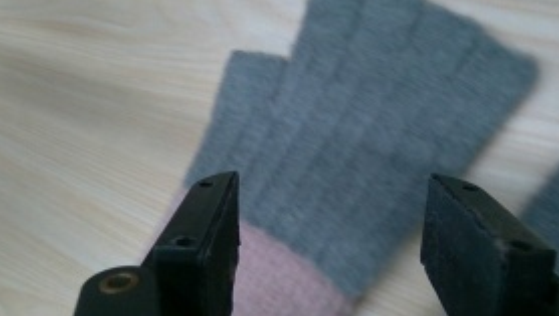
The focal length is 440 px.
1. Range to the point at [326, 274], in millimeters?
Depth: 149 millimeters.
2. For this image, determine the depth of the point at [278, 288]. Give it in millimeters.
It's 152 millimeters away.
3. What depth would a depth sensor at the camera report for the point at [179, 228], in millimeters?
Close to 76 millimeters.
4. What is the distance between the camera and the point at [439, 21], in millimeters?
Around 156 millimeters.
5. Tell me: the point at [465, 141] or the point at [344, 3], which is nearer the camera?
Going with the point at [465, 141].
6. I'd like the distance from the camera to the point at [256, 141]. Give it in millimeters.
The depth is 176 millimeters.
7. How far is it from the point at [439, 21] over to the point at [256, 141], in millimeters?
Close to 81 millimeters.
